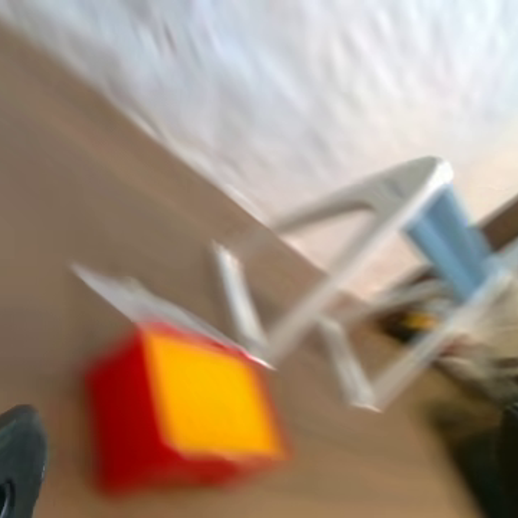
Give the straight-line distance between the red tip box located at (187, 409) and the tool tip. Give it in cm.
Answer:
approximately 19.6 centimetres
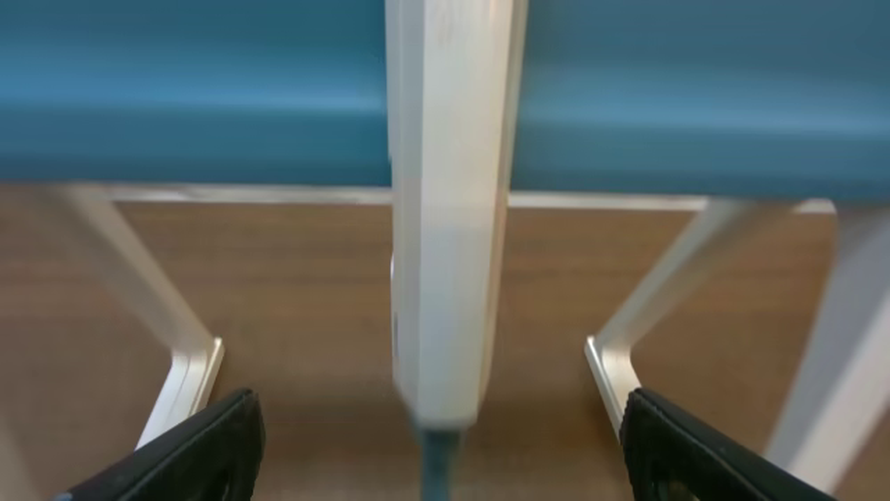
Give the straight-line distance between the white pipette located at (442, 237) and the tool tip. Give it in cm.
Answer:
approximately 3.8 centimetres
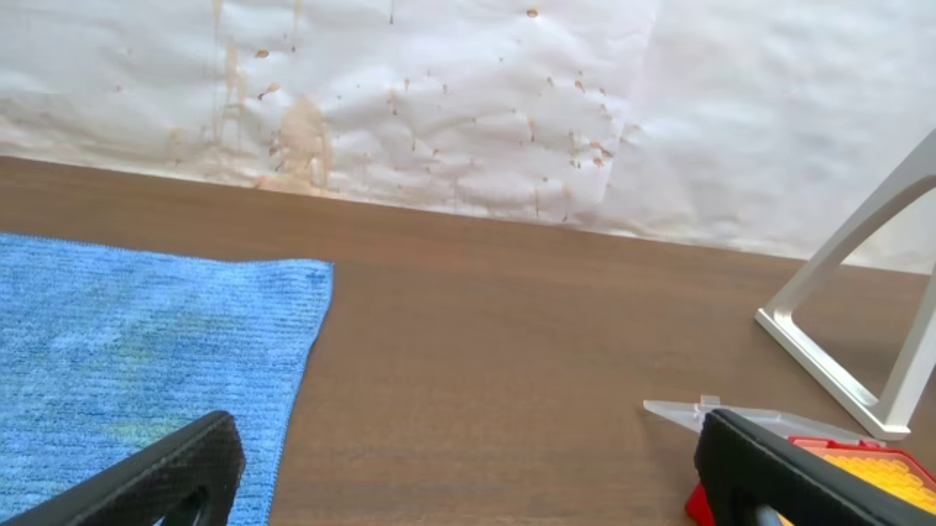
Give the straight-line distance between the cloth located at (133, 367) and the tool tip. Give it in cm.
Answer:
approximately 30.5 centimetres
